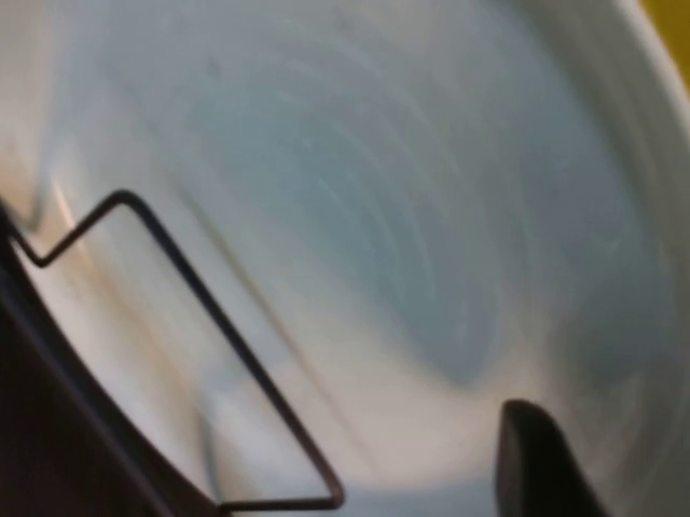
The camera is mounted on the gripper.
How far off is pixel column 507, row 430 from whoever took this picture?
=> Approximately 10.3cm.
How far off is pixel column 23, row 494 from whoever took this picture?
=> Approximately 20.6cm.
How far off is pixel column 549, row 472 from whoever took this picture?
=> Approximately 8.8cm.
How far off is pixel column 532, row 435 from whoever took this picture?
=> Approximately 9.8cm.
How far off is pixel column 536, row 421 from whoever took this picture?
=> Approximately 10.3cm.
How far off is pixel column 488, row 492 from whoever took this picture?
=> Approximately 13.6cm.
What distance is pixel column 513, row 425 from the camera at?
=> Approximately 10.2cm.
